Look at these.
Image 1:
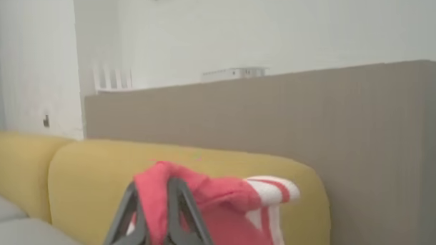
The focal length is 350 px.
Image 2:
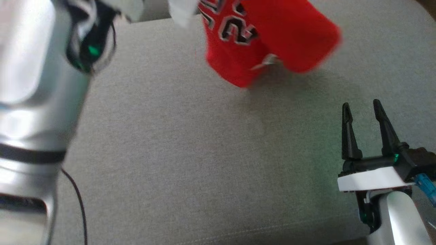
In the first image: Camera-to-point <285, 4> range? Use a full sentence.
Point <285, 4> sits 1.31 m from the camera.
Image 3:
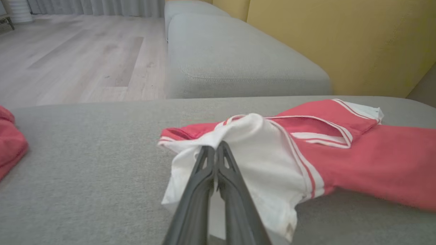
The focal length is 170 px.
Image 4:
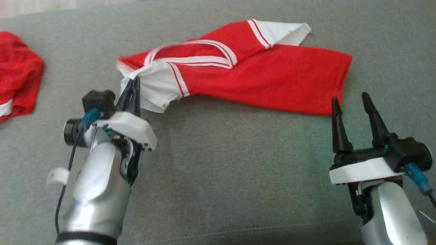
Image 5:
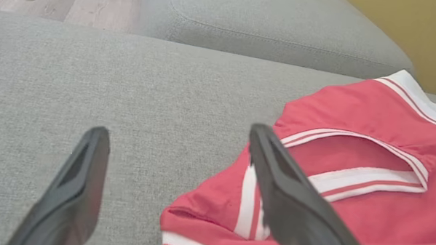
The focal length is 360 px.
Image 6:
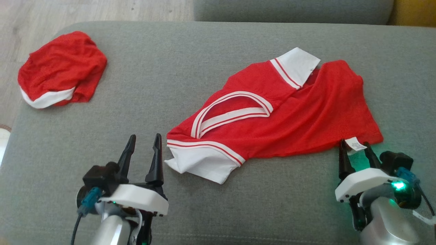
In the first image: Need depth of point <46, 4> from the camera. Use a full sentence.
The distance from the camera to point <46, 4> comes out to 2.02 m.
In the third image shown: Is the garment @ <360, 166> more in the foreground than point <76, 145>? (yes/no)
Yes.
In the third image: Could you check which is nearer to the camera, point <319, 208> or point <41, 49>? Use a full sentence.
In the depth comparison of point <319, 208> and point <41, 49>, the closer one is point <319, 208>.
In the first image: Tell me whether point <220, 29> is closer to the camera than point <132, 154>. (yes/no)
No.
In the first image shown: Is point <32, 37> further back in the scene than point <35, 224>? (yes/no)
Yes.
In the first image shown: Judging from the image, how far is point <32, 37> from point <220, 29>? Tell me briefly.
Straight-line distance, point <32, 37> to point <220, 29>: 1.42 m.
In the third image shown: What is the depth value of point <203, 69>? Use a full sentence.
The z-distance from the camera to point <203, 69> is 0.52 m.
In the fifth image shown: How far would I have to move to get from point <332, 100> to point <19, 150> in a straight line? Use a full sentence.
The distance of point <332, 100> from point <19, 150> is about 0.26 m.
